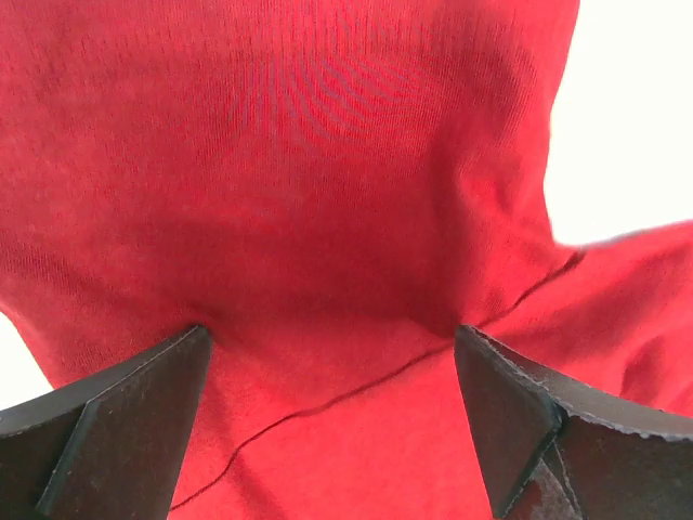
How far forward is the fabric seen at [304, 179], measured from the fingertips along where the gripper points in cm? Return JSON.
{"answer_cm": 2.1}
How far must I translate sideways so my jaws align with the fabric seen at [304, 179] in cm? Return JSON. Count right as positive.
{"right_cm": -0.6}
